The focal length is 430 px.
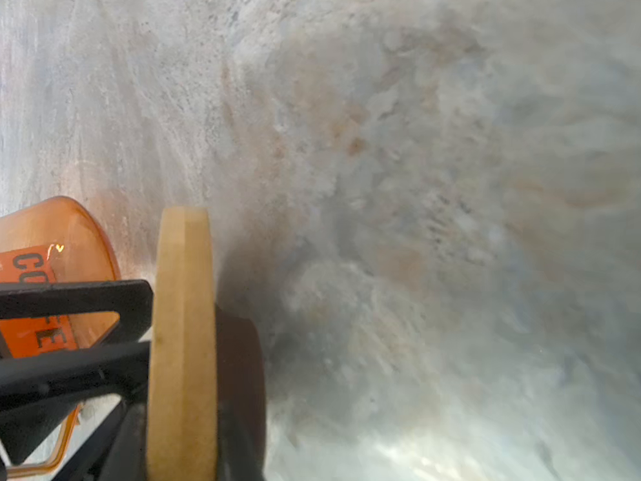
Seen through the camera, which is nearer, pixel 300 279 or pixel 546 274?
pixel 546 274

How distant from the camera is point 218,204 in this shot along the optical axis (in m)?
0.159

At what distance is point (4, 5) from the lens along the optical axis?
0.271 meters

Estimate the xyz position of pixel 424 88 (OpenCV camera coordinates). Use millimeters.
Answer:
(22, -33, 108)

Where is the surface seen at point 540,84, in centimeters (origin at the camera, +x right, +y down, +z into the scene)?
(3.9, -2.8, 9.7)

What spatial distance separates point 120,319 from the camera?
0.501 ft

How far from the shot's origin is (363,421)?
0.138m

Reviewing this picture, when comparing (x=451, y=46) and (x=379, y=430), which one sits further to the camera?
(x=379, y=430)

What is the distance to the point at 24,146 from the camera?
28.6 centimetres

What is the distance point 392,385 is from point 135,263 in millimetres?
133

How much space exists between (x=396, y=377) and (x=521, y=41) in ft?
0.257

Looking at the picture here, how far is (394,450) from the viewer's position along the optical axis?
134 millimetres

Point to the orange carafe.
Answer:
[36, 245]

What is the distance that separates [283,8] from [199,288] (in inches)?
3.29

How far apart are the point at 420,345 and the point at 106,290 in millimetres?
103

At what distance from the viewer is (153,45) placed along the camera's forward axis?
0.542 ft

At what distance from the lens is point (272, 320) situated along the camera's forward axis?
0.153m
